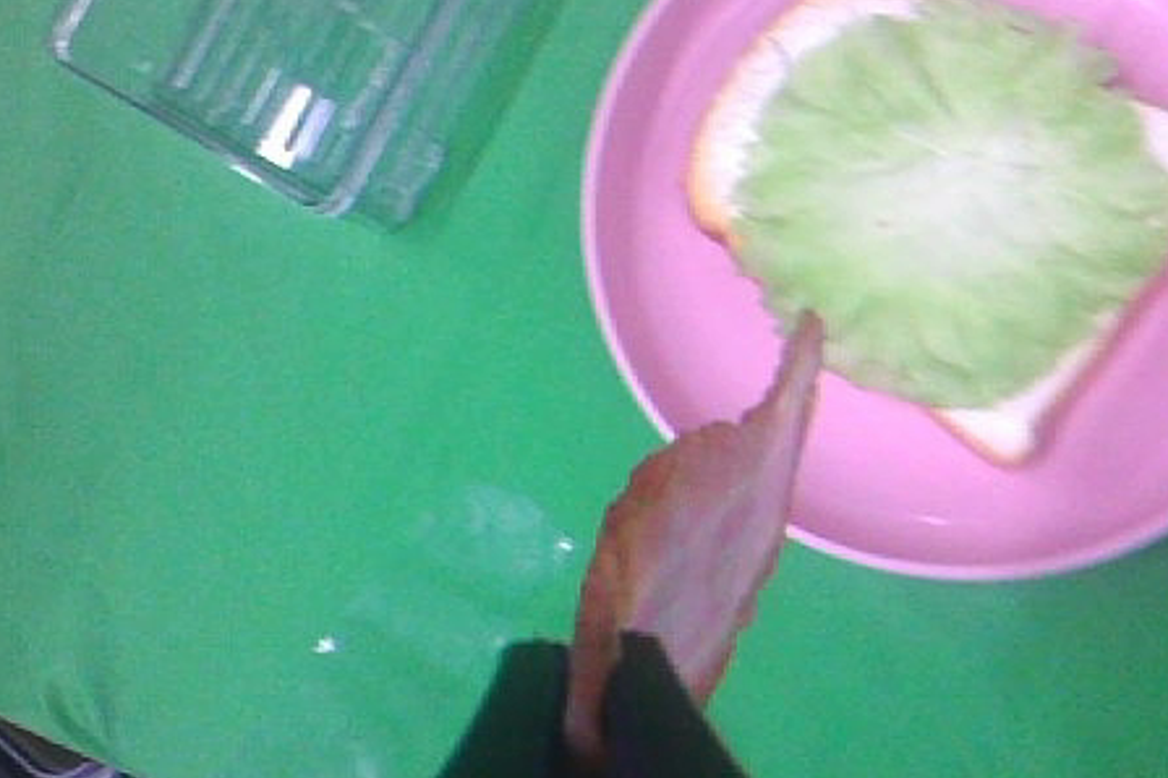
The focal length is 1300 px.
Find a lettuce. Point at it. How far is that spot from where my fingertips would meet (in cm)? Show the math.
Where the fingertips would meet: pixel (578, 737), depth ≈ 12.0 cm
Lettuce: pixel (949, 189), depth ≈ 36.7 cm
Forward = object depth - fingertip depth = 36.7 - 12.0 = 24.7 cm
Right of the fingertips ≈ 10.5 cm
Down from the fingertips ≈ -9.0 cm
Straight-line distance = √(forward² + right² + down²) = √(24.7² + 10.5² + (-9.0)²) = 28.3 cm
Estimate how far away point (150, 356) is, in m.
0.47
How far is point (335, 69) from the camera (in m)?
0.47
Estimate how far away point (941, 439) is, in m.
0.38
